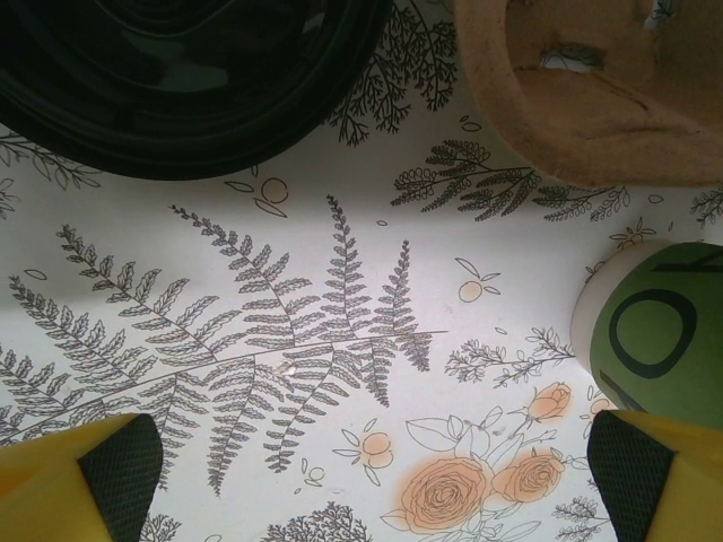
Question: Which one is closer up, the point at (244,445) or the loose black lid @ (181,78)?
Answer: the loose black lid @ (181,78)

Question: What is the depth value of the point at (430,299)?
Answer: 14.9 cm

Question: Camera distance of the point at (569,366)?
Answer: 17.4 cm

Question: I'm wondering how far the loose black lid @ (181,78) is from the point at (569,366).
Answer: 16.6 cm

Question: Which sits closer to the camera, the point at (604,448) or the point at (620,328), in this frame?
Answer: the point at (604,448)

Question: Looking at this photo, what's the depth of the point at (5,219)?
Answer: 11.2 cm

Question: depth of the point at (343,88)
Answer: 8.8 cm

